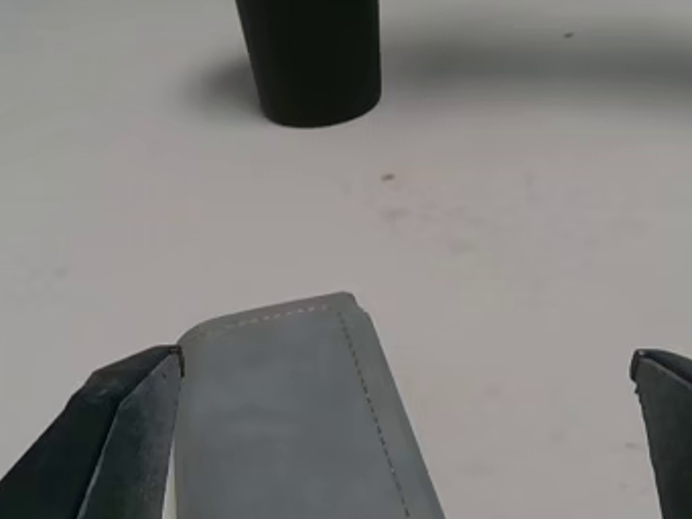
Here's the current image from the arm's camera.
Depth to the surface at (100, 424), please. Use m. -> 0.090 meters.
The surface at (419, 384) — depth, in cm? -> About 22.9 centimeters from the camera.
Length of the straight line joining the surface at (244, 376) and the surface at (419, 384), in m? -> They're about 0.054 meters apart.
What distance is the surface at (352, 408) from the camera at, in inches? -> I'd say 7.4 inches.
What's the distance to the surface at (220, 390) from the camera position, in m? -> Looks like 0.199 meters.
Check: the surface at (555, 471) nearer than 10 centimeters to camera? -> Nope.
